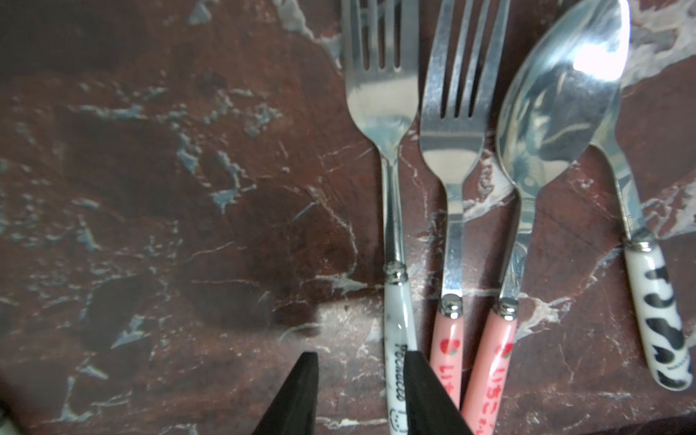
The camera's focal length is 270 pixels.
Ranking the point at x=236, y=9 and the point at x=556, y=323 by distance from the camera, which comes out farther? Reply in plain English.
Answer:
My answer is the point at x=556, y=323.
What's the camera's distance to the point at x=663, y=421? Reply in plain English.
Answer:
Somewhere near 6 in.
Find the distance between the point at x=195, y=94 and the camera. Reply in plain English.
Answer:
Maybe 3 in.
From this vantage point, how far off is the point at x=564, y=116? Reply in plain English.
Answer:
Roughly 3 in.
Quick one: depth of the point at x=69, y=329? Reply in plain English.
Answer:
It's 4 in away.
